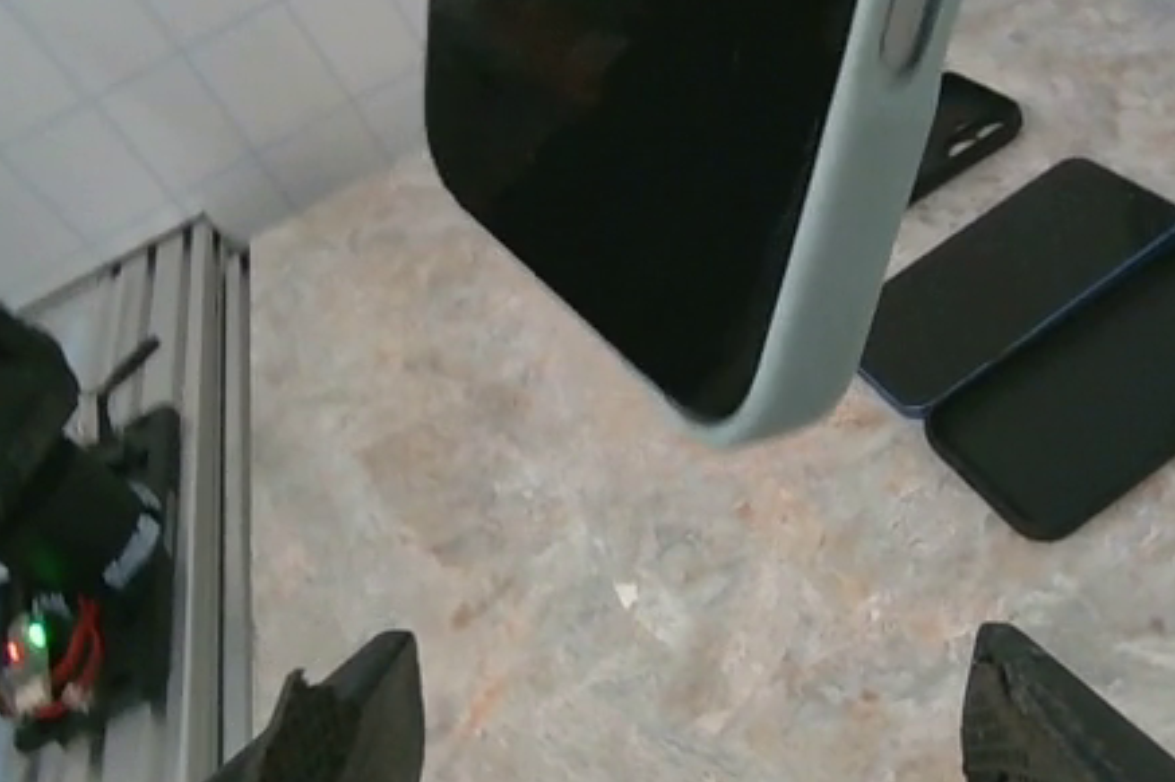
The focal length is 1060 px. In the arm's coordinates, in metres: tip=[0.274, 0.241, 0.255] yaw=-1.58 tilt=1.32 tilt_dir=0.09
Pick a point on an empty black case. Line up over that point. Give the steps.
Empty black case: at (1141, 374)
Spot straight below the gripper: below the image
Gap right in the image ≈ 0.093 m
Gap up in the image ≈ 0.230 m
Image right, in the arm's axes = (cos(yaw), sin(yaw)) = (cos(-1.58), sin(-1.58)) = (-0.009, -1.000)
Image up, in the arm's axes = (-sin(yaw), cos(yaw)) = (1.000, -0.009)
Move = gap right × image right + gap up × image up = 0.093 × (-0.009, -1.000) + 0.230 × (1.000, -0.009) = (0.229, -0.095) m
Target = tip + move = (0.274, 0.241) + (0.229, -0.095) = (0.503, 0.146) m
Distance to move = √(0.229² + (-0.095)²) = 0.248 m
Already lined up (within 0.02 m)? 0.248 ≥ 0.02, so no
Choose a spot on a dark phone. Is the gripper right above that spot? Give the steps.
Dark phone: at (1015, 278)
Spot straight below the gripper: below the image
Gap right in the image ≈ 0.060 m
Gap up in the image ≈ 0.291 m
Image right, in the arm's axes = (cos(yaw), sin(yaw)) = (cos(-1.58), sin(-1.58)) = (-0.009, -1.000)
Image up, in the arm's axes = (-sin(yaw), cos(yaw)) = (1.000, -0.009)
Move = gap right × image right + gap up × image up = 0.060 × (-0.009, -1.000) + 0.291 × (1.000, -0.009) = (0.290, -0.063) m
Target = tip + move = (0.274, 0.241) + (0.290, -0.063) = (0.564, 0.178) m
Distance to move = √(0.290² + (-0.063)²) = 0.297 m
Lined up (within 0.02 m)? 0.297 ≥ 0.02, so no
